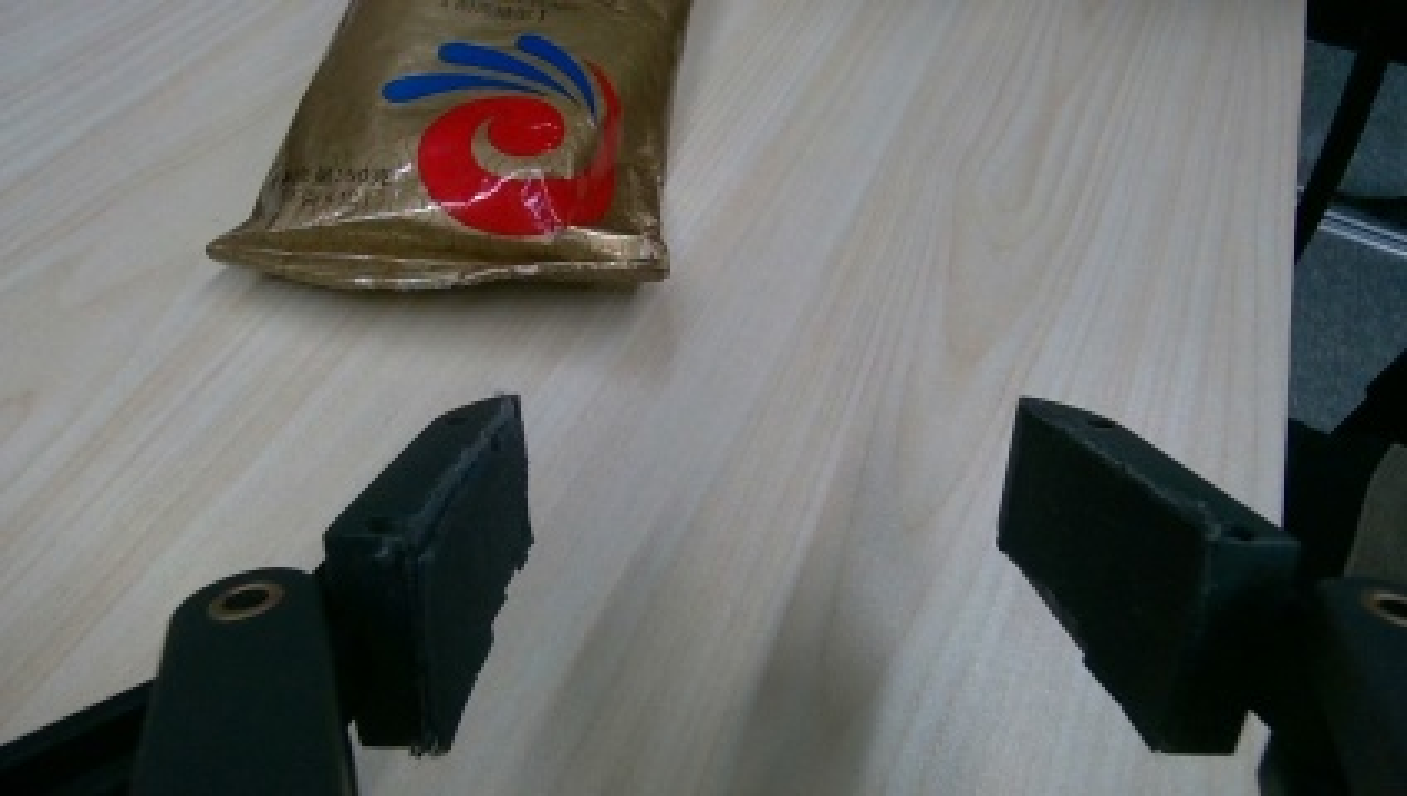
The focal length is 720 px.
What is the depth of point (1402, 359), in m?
0.345
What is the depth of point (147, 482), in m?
0.135
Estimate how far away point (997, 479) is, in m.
0.145
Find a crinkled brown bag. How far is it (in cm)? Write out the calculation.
Position in the image: (466, 174)
Opposite edges: (283, 144), (665, 144)
Span in the image = 665 - 283 = 382 px
Physical span ≈ 8.6 cm
Depth = focal length * physical span / span in the image = 720 * 8.6 / 382 = 16.2 cm
